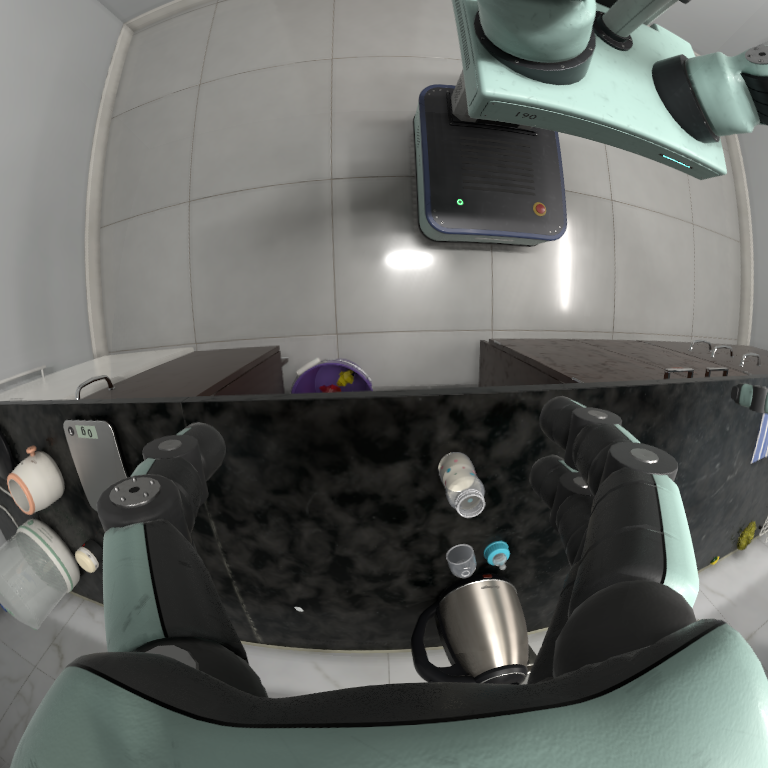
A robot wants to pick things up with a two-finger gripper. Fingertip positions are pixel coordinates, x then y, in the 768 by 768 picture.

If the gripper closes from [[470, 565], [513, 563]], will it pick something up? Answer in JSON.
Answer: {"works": false, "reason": "misses"}

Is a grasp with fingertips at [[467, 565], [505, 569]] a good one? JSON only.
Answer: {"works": false, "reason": "misses"}

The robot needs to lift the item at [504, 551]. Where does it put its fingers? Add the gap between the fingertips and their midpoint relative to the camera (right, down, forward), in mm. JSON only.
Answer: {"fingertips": [[475, 557], [516, 545]], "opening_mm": 75, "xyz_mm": [197, 295, 542]}

